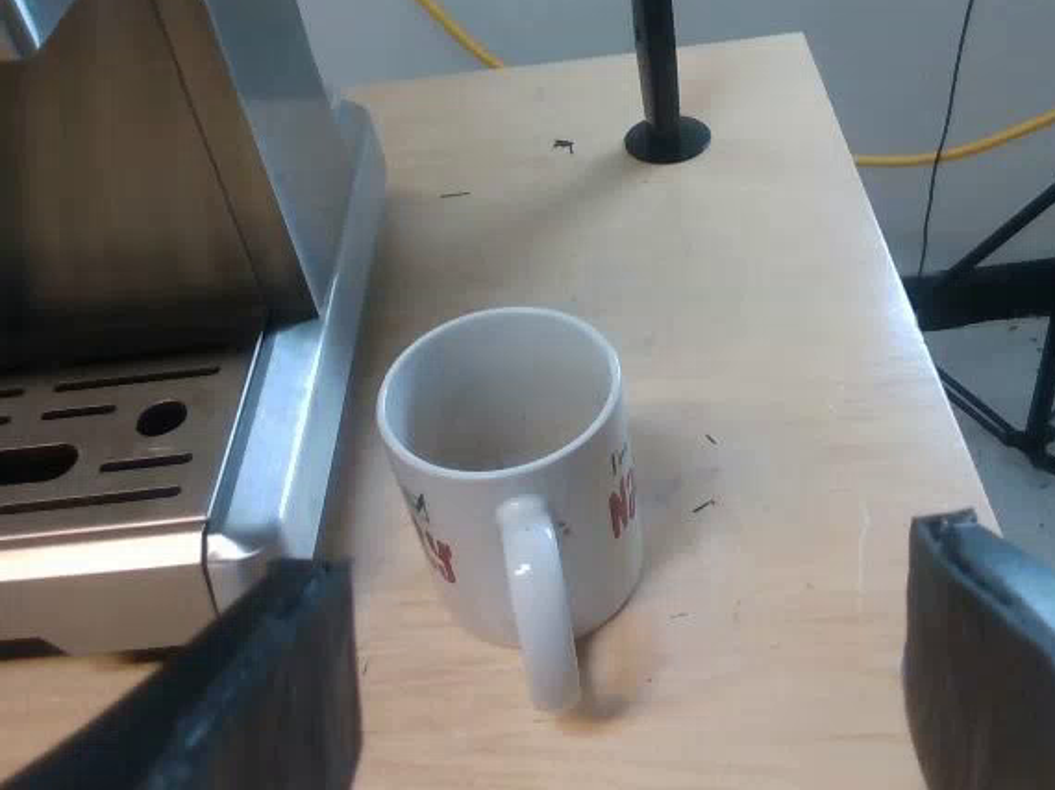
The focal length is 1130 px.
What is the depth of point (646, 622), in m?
0.412
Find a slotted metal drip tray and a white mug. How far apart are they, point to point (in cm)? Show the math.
Slotted metal drip tray: at (113, 443), depth ≈ 42.8 cm
White mug: at (500, 406), depth ≈ 42.7 cm
Offset across the image ≈ 14.6 cm
Depth offset = 42.8 - 42.7 = 0.1 cm
Distance = sqrt(offset across the image^2 + depth offset^2) = sqrt(14.6^2 + 0.1^2) = 14.6 cm
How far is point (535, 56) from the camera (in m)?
1.227
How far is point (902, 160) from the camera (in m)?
1.331
